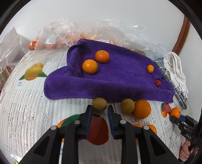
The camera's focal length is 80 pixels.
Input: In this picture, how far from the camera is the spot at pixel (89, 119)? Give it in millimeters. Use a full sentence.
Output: The range from the camera to the spot at pixel (89, 119) is 91 mm.
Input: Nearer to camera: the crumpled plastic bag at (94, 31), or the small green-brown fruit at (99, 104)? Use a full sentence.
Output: Looking at the crumpled plastic bag at (94, 31) and the small green-brown fruit at (99, 104), what sits nearer the lens is the small green-brown fruit.
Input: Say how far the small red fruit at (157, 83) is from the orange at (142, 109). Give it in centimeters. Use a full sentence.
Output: A string stretched from the small red fruit at (157, 83) to the orange at (142, 109) would measure 16.8 cm.
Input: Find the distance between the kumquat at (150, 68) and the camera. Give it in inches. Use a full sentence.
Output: From where the picture was taken, the kumquat at (150, 68) is about 10.0 in away.
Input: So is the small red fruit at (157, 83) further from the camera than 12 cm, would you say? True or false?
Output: True
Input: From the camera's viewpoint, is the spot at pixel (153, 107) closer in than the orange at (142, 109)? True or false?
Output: False
